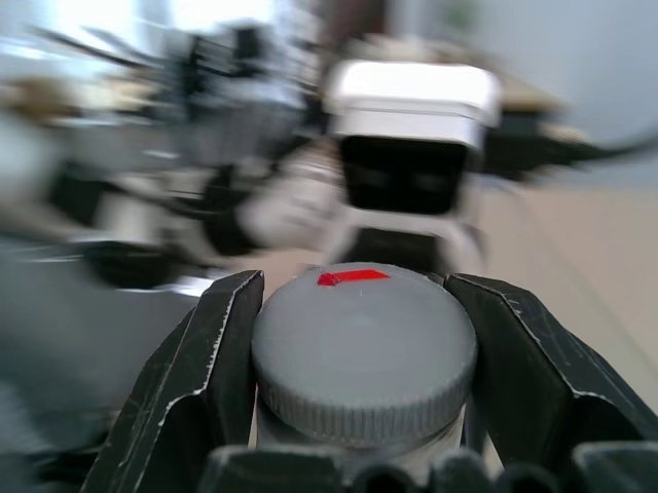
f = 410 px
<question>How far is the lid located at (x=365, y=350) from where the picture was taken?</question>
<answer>77 millimetres</answer>
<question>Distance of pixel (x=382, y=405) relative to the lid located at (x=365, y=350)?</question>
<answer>12 millimetres</answer>
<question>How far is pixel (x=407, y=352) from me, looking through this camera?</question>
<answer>77 millimetres</answer>
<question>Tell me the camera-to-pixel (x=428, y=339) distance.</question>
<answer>80 millimetres</answer>
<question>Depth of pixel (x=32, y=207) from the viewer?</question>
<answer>241 millimetres</answer>
